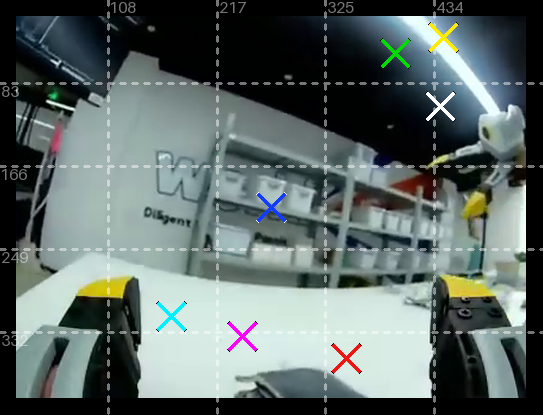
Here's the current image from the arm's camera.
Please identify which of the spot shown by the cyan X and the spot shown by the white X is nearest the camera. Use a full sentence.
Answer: For the spot shown by the cyan X versus the spot shown by the white X, closer to the camera is the spot shown by the cyan X.
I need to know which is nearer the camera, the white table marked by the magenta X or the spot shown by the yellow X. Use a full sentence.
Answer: Out of the white table marked by the magenta X and the spot shown by the yellow X, closest to the camera is the white table marked by the magenta X.
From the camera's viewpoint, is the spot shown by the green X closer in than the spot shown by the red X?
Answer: no
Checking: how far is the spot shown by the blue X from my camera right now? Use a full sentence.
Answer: Measured from the camera, the spot shown by the blue X is 2.42m away.
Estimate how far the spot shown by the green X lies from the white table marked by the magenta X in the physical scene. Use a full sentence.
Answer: A string stretched from the white table marked by the magenta X to the spot shown by the green X would measure 2.98m.
